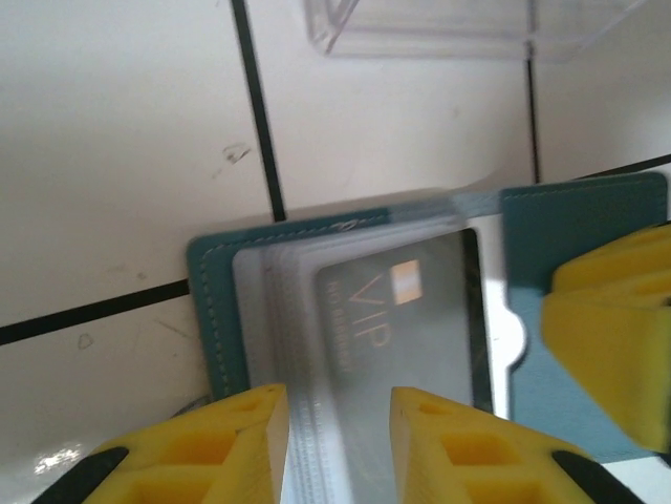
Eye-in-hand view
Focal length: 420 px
> I need to point straight at the blackish credit card @ column 419, row 315. How much left/right, how much up/down?
0.9 inches to the right; 0.2 inches up
> How much reach is still needed along the approach axis to get level with the blackish credit card @ column 419, row 315?
1.1 inches
